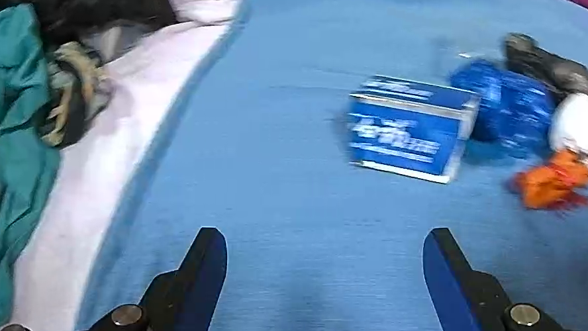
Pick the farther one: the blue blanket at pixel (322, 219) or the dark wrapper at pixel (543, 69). The dark wrapper.
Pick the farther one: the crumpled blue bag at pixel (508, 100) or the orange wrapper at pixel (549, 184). The crumpled blue bag.
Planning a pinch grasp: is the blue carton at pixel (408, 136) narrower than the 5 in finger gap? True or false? True.
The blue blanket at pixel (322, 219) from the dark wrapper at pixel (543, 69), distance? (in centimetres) Approx. 25.0 cm.
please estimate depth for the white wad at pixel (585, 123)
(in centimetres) Approx. 27.7 cm.
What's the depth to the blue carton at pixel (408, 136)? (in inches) Approx. 11.8 in.
